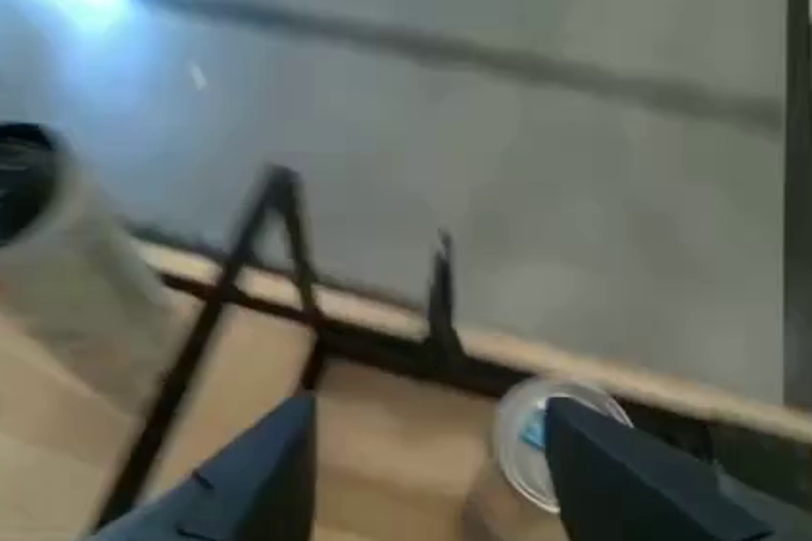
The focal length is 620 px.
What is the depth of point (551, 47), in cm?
174.5
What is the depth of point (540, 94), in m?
1.659
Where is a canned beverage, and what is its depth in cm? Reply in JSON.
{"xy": [6, 213], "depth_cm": 20.1}
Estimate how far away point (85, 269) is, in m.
0.224
